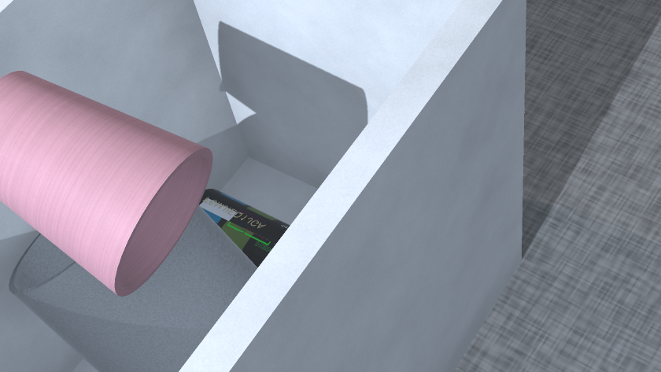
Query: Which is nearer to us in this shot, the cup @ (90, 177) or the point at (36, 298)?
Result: The cup @ (90, 177)
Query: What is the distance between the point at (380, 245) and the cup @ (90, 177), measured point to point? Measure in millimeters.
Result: ~109 mm
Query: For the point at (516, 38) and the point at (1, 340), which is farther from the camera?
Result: The point at (1, 340)
